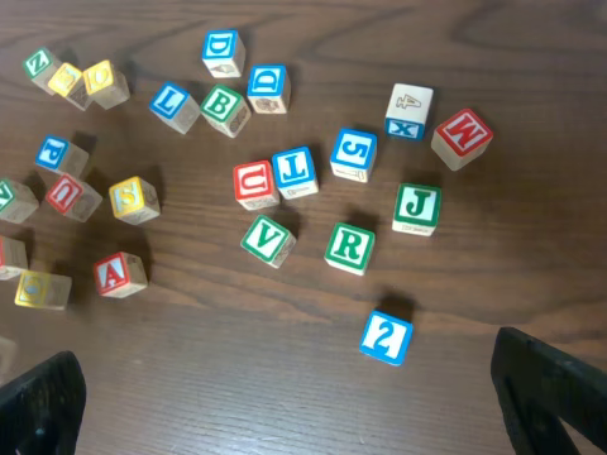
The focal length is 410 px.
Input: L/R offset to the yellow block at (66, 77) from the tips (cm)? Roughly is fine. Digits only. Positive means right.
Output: -21
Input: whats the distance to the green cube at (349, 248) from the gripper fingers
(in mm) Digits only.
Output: 214
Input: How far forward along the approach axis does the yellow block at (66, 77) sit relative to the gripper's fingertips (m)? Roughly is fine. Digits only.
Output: 0.36
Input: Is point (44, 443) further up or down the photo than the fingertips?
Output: down
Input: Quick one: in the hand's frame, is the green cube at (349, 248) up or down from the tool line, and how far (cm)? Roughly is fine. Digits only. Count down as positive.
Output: 7
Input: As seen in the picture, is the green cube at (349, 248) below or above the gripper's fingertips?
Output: above
